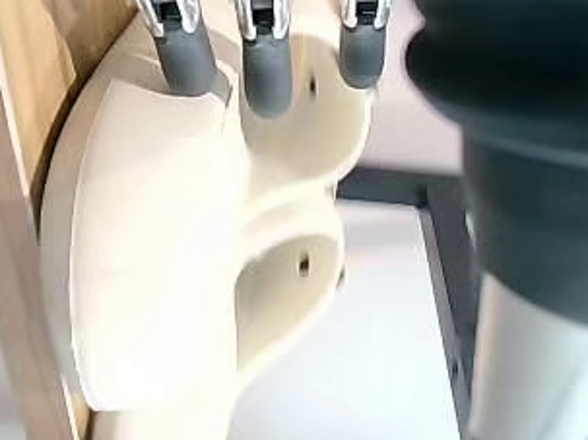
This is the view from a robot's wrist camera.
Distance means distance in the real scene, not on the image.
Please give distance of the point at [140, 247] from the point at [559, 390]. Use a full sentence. The point at [559, 390] lies at a distance from the point at [140, 247] of about 0.072 metres.
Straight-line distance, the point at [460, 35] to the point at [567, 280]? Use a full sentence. Between the point at [460, 35] and the point at [567, 280], the distance is 0.025 metres.
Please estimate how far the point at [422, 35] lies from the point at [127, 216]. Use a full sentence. The segment joining the point at [422, 35] and the point at [127, 216] has a length of 0.068 metres.
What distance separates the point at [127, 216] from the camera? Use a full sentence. The camera is separated from the point at [127, 216] by 0.103 metres.
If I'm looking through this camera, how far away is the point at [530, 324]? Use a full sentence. The z-distance from the camera to the point at [530, 324] is 0.061 metres.
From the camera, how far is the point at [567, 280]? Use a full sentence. The point at [567, 280] sits 0.055 metres from the camera.
